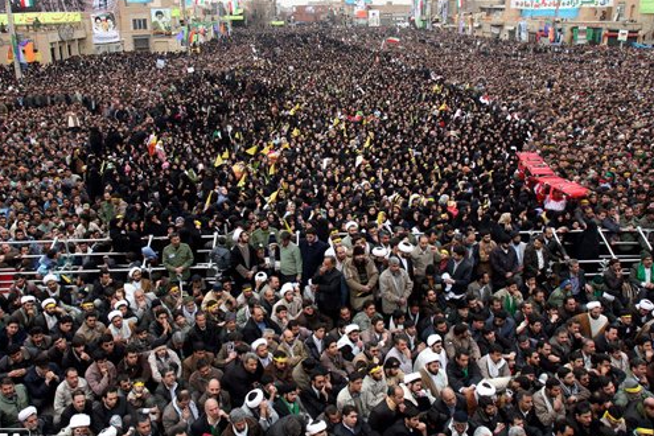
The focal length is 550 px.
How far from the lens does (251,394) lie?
4.70 metres

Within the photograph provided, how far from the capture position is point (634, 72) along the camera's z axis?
26.0 meters

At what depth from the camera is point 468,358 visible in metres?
5.45

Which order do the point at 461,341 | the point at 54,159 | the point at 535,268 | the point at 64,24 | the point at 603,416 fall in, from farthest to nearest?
1. the point at 64,24
2. the point at 54,159
3. the point at 535,268
4. the point at 461,341
5. the point at 603,416

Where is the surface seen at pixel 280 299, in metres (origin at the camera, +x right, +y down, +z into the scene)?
(-0.54, 0.96, 6.55)

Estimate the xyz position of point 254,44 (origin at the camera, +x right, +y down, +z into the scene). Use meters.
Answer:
(-8.03, -19.23, 60.53)

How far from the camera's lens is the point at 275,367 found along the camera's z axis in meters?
5.38

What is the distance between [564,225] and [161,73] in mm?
27554

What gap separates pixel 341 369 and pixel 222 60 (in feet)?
121

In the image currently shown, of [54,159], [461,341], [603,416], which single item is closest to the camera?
[603,416]

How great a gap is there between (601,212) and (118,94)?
20.4 m

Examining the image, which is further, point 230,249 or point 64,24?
point 64,24

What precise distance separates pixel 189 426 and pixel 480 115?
17.5m

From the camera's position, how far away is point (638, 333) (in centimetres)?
626

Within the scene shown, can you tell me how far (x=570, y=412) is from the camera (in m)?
4.87

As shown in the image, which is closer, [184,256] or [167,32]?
[184,256]

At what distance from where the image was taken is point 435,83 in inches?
1125

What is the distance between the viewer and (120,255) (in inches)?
320

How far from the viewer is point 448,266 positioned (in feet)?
23.6

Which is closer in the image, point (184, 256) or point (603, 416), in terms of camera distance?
point (603, 416)

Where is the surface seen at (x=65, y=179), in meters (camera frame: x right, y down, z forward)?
(-5.71, -0.85, 12.10)

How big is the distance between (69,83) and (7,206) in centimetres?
1726

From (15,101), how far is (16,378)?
19454mm
